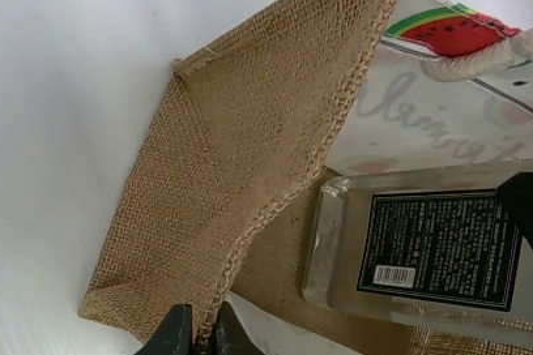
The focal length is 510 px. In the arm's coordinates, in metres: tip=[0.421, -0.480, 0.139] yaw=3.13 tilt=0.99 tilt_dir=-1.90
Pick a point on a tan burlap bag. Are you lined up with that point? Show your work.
Tan burlap bag: at (252, 102)
Going straight down, the gripper lands at: (133, 303)
Offset right in the picture: about 0.032 m
Offset up in the picture: about 0.074 m
Picture right, in the arm's axes = (cos(yaw), sin(yaw)) = (cos(3.13), sin(3.13)) = (-1.000, 0.012)
Picture up, in the arm's axes = (-sin(yaw), cos(yaw)) = (-0.012, -1.000)
Move = offset right * picture right + offset up * picture up = 0.032 * (-1.000, 0.012) + 0.074 * (-0.012, -1.000) = (-0.033, -0.074) m
Goal = tip + move = (0.421, -0.480) + (-0.033, -0.074) = (0.388, -0.554) m
Length of the move = sqrt((-0.033)^2 + (-0.074)^2) = 0.081 m
Lined up (within 0.02 m)? 0.081 >= 0.02, so no
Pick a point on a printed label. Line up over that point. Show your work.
Printed label: at (447, 246)
Going straight down, the gripper lands at: (133, 303)
Offset right in the picture: about 0.133 m
Offset up in the picture: about 0.024 m
Picture right, in the arm's axes = (cos(yaw), sin(yaw)) = (cos(3.13), sin(3.13)) = (-1.000, 0.012)
Picture up, in the arm's axes = (-sin(yaw), cos(yaw)) = (-0.012, -1.000)
Move = offset right * picture right + offset up * picture up = 0.133 * (-1.000, 0.012) + 0.024 * (-0.012, -1.000) = (-0.133, -0.022) m
Goal = tip + move = (0.421, -0.480) + (-0.133, -0.022) = (0.288, -0.502) m
Length of the move = sqrt((-0.133)^2 + (-0.022)^2) = 0.135 m
Lined up before the move (within 0.02 m)? 0.135 >= 0.02, so no
